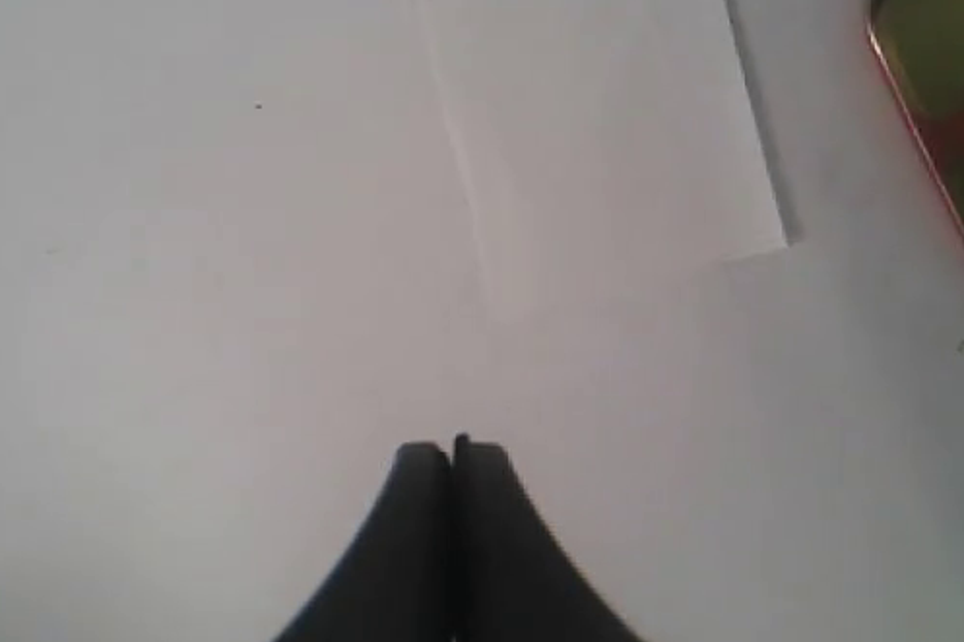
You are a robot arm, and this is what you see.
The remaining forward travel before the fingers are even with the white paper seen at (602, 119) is 23.6 cm.
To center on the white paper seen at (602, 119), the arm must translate right.
